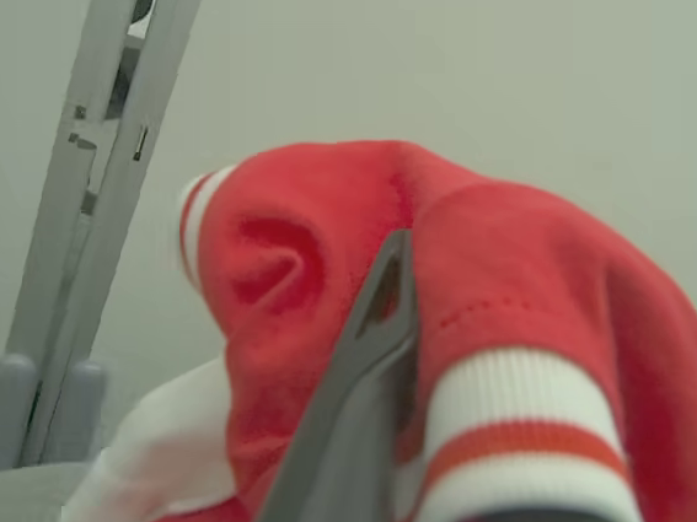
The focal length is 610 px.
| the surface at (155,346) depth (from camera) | 0.695 meters |
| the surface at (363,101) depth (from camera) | 0.636 meters |
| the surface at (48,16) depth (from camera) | 0.522 meters |
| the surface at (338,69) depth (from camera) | 0.612 meters |
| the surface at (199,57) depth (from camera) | 0.571 meters |
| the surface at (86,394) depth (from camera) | 0.677 meters |
